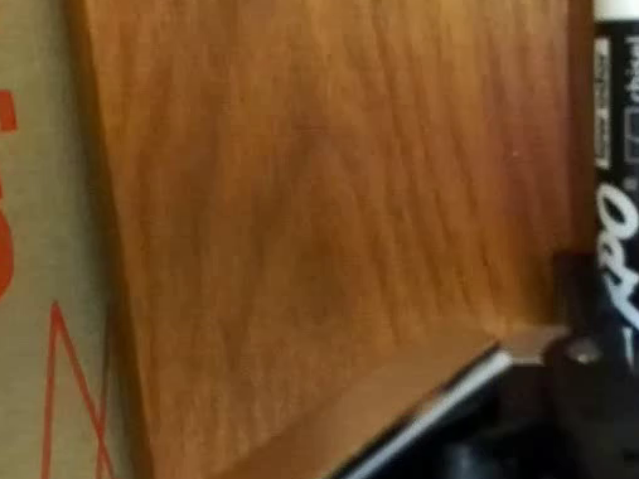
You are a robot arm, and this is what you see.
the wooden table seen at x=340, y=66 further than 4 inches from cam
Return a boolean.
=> true
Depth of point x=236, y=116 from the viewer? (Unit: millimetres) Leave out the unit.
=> 176
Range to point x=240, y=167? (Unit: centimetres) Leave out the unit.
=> 17.8
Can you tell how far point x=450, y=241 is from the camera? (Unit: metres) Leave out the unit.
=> 0.173
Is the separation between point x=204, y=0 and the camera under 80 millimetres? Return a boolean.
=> false
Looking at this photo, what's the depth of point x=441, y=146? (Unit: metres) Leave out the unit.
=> 0.170
